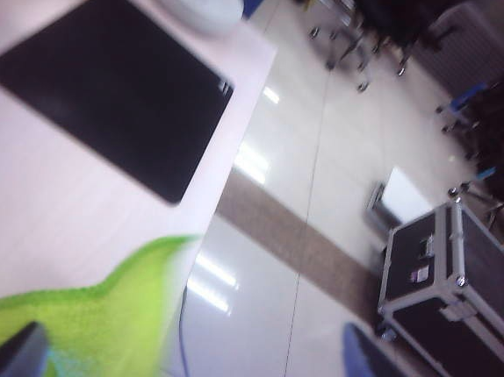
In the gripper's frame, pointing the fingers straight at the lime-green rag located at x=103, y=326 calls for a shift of 10.8 cm left and 22.3 cm down.
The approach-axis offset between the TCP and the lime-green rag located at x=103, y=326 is 18.3 cm.
